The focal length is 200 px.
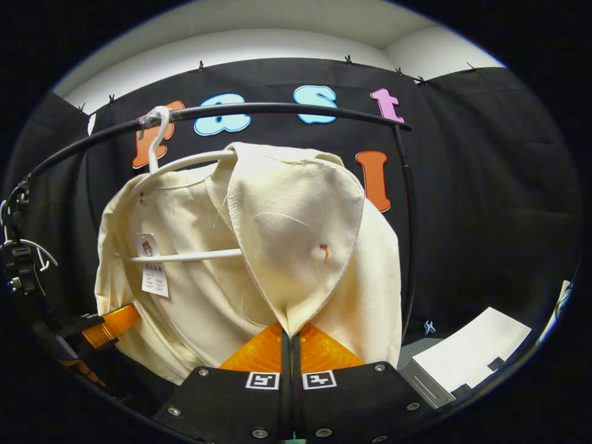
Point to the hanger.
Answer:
(186, 255)

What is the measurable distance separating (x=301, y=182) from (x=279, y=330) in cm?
11.2

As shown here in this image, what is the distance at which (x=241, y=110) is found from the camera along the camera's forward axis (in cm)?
20.4

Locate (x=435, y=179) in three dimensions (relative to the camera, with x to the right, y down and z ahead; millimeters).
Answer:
(801, -278, 889)

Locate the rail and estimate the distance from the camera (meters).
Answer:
(272, 108), 0.218 meters

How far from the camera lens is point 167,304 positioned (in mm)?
207

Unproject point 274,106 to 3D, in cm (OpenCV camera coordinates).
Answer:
(-2.7, -17.5, 21.8)

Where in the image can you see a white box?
[469,357]

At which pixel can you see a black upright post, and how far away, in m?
(412, 234), 0.379 m

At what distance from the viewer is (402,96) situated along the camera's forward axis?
0.807 metres

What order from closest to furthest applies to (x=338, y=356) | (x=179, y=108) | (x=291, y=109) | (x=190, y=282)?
(x=338, y=356) → (x=190, y=282) → (x=291, y=109) → (x=179, y=108)

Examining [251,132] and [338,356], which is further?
[251,132]

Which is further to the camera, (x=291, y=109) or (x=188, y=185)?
(x=291, y=109)

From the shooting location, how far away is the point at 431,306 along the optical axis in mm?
1025

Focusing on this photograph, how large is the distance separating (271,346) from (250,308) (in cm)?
11.0

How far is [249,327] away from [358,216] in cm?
18.8

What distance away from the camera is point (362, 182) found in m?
0.815

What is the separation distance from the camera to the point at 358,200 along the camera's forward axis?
4.06 inches

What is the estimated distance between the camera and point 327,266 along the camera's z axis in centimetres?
11.7

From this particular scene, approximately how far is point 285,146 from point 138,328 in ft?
2.605

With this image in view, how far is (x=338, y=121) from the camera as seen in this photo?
29.94 inches
